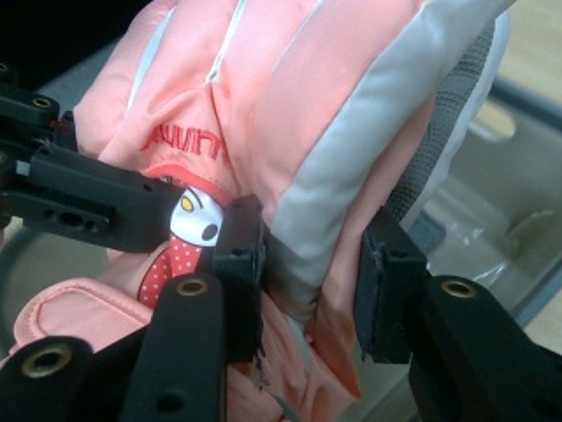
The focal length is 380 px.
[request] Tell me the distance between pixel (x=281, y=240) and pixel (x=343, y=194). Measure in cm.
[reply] 1.6 cm
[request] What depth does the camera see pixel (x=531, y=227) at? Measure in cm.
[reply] 22.2 cm
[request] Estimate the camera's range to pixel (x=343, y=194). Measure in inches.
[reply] 3.0 in
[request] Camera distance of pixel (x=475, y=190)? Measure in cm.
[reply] 24.9 cm
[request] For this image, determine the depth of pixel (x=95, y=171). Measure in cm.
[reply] 9.4 cm
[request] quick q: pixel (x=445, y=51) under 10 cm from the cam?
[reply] yes
